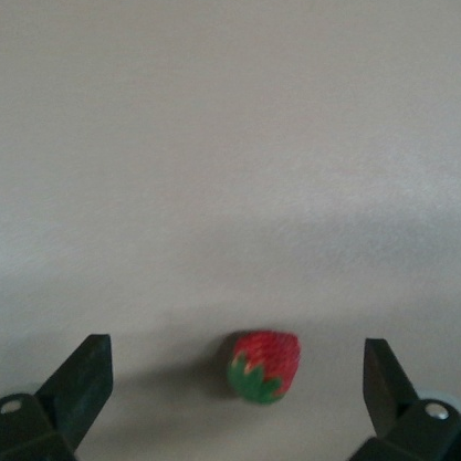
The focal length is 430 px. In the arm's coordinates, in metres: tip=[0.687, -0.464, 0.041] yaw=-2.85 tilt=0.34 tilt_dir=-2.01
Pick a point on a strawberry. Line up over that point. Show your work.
Strawberry: at (264, 367)
Spot straight below the gripper: (227, 348)
Gap right in the picture ≈ 0.015 m
Gap up in the picture ≈ -0.007 m
Picture right, in the arm's axes = (cos(yaw), sin(yaw)) = (cos(-2.85), sin(-2.85)) = (-0.958, -0.287)
Picture up, in the arm's axes = (-sin(yaw), cos(yaw)) = (0.287, -0.958)
Move = gap right × picture right + gap up × picture up = 0.015 × (-0.958, -0.287) + (-0.007) × (0.287, -0.958) = (-0.016, 0.002) m
Target = tip + move = (0.687, -0.464) + (-0.016, 0.002) = (0.671, -0.462) m
Length of the move = √((-0.016)² + 0.002²) = 0.016 m
Already lined up (within 0.02 m)? 0.016 < 0.02, so yes
